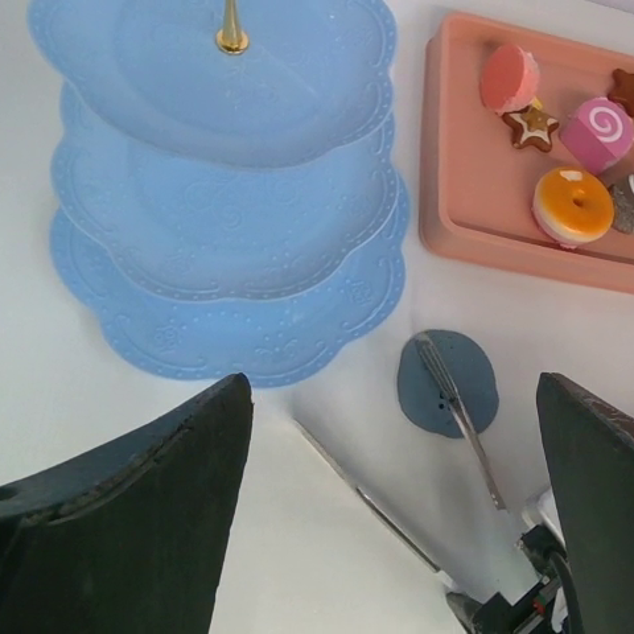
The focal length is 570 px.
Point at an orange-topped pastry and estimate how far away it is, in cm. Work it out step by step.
Position in the image: (573, 210)
Edges: (543, 176), (602, 235)
Size in pixels = √((602 − 543)² + (235 − 176)²) = 83 px
Real size ≈ 6.9 cm
Distance = focal length × real size / size in pixels = 570 × 6.9 / 83 = 47.4 cm
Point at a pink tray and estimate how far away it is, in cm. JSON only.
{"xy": [481, 175], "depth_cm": 49.6}
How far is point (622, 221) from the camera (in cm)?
49.4
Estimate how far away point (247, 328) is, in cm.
42.1
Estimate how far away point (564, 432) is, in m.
0.124
